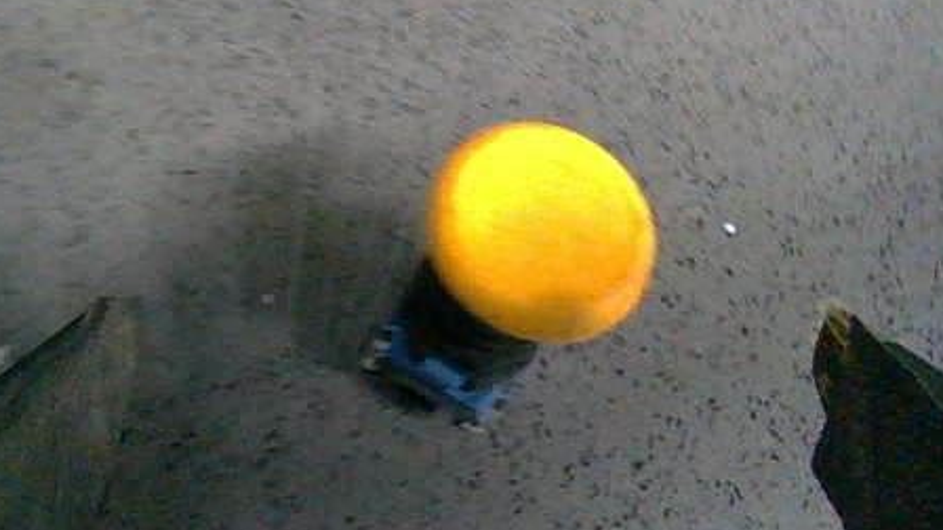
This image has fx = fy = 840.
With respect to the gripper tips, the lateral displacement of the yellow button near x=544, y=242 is 1.5 centimetres to the right.
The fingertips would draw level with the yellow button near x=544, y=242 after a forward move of 2.7 centimetres.
